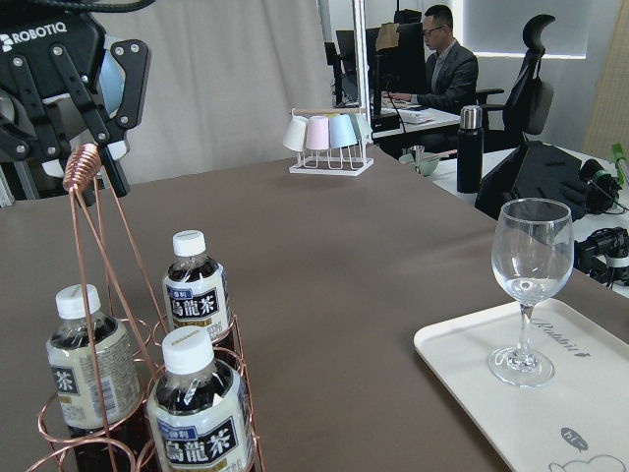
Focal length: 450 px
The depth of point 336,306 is 0.69 m.
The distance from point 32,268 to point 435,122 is 1.91 m.
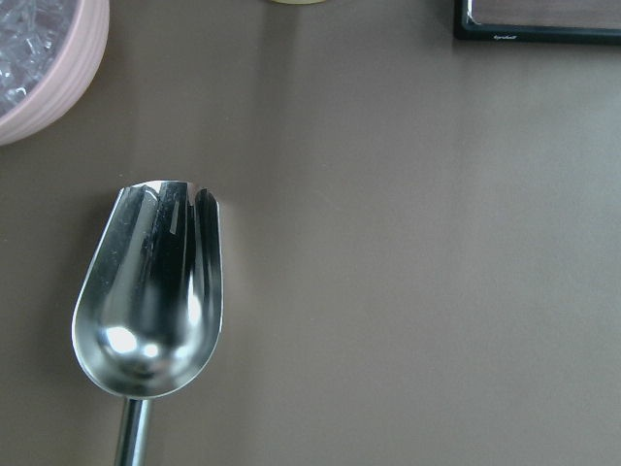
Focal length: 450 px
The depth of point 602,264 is 0.33 m.
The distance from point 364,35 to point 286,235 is 0.16 m.
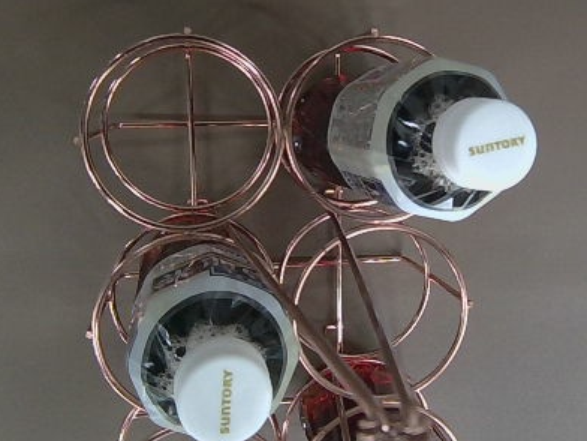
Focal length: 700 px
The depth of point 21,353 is 0.44 m.
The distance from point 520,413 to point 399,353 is 0.10 m.
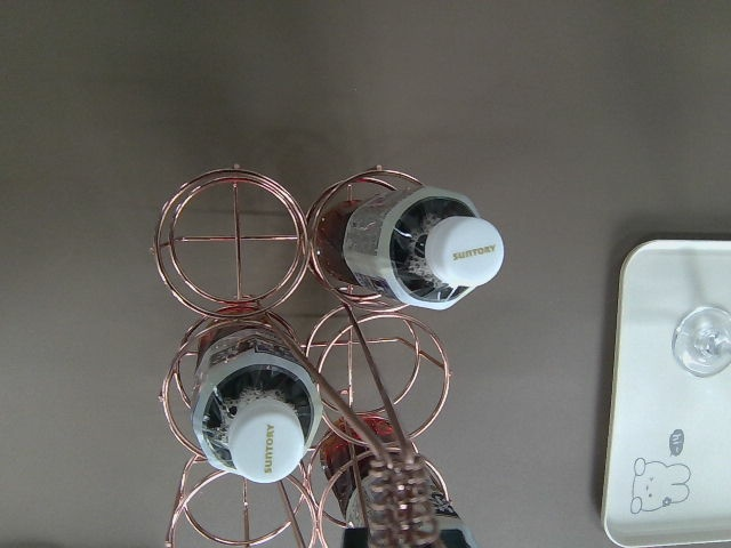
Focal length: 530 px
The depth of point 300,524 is 0.49 m.
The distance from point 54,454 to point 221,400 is 0.28 m.
